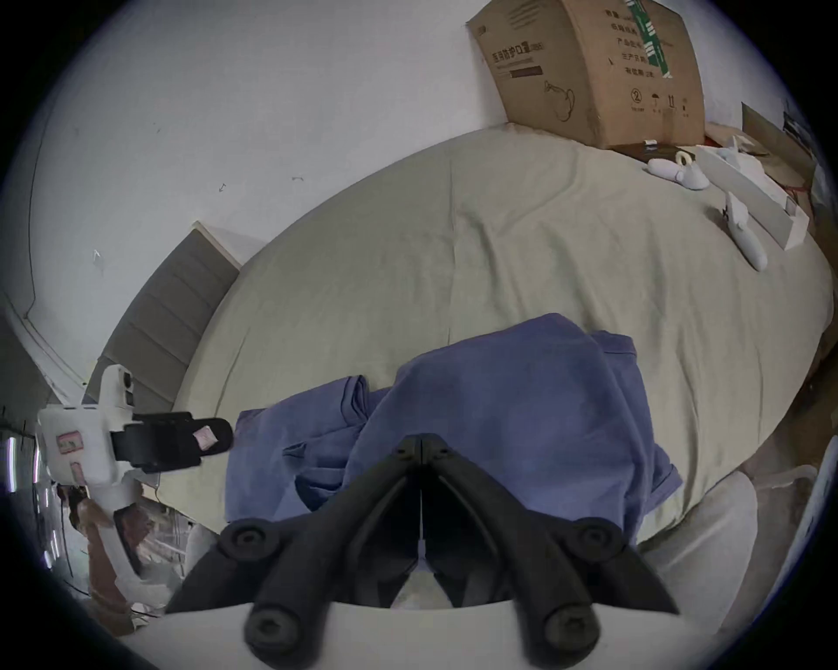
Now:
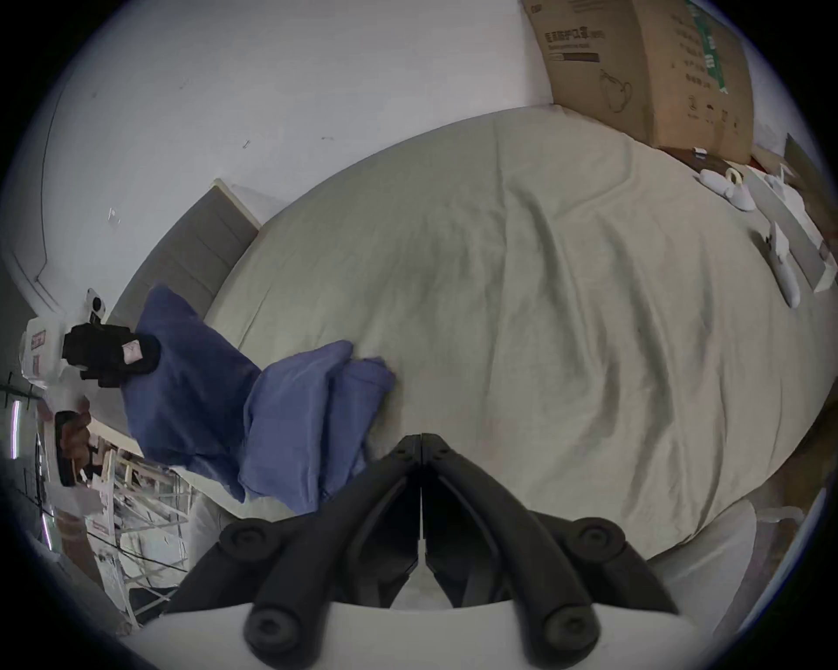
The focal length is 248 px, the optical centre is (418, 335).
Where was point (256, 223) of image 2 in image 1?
[236, 264]
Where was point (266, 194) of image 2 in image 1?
[244, 235]
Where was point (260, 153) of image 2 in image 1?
[234, 196]
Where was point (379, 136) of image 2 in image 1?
[345, 173]
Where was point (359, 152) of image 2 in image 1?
[328, 190]
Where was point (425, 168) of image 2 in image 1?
[386, 201]
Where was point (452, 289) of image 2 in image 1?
[406, 313]
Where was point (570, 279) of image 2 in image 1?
[513, 288]
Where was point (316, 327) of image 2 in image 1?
[290, 361]
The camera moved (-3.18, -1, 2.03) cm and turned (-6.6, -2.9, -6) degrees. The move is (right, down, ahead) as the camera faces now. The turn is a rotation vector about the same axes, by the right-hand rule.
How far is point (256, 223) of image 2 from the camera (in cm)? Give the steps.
In image 1: (236, 264)
Lens distortion: too large to triangulate
Depth: about 104.3 cm
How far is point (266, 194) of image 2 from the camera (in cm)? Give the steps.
In image 1: (244, 235)
Lens distortion: too large to triangulate
Depth: about 95.0 cm
